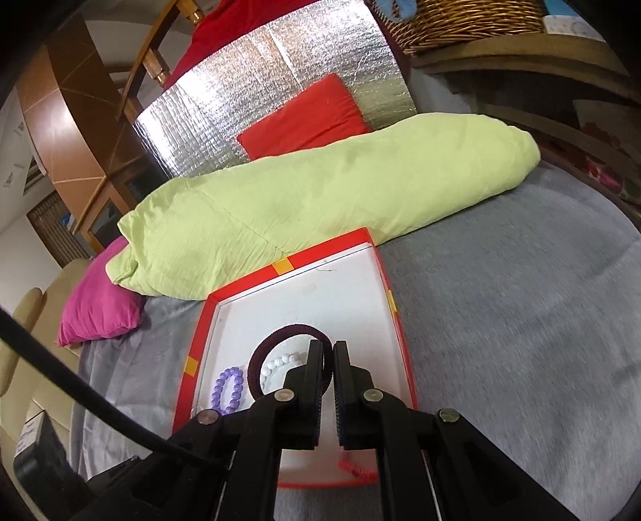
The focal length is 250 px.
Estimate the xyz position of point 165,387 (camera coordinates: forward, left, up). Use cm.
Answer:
(31.0, 25.7, -16.9)

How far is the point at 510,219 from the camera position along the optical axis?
0.236 m

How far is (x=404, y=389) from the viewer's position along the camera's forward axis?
172 millimetres

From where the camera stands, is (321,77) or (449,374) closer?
(449,374)

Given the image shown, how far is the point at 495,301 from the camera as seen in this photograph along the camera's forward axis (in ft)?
0.616

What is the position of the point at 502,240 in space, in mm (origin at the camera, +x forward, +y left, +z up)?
(224, -202, 48)

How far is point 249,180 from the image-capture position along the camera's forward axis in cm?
34.3

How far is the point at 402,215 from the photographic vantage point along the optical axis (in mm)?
283

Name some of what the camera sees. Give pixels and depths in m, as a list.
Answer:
- grey bedcover [521,320]: 0.162 m
- green quilt [320,188]: 0.308 m

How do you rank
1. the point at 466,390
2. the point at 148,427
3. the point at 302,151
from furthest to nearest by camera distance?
the point at 302,151 → the point at 148,427 → the point at 466,390

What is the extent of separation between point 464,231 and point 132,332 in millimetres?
786

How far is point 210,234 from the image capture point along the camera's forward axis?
0.346m

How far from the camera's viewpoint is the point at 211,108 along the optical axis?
2.147 ft

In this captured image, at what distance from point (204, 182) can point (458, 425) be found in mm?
608

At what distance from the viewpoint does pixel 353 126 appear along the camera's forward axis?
2.059 feet

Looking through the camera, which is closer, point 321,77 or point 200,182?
point 200,182

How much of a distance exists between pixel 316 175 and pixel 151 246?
0.328 metres

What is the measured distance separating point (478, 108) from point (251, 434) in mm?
1041
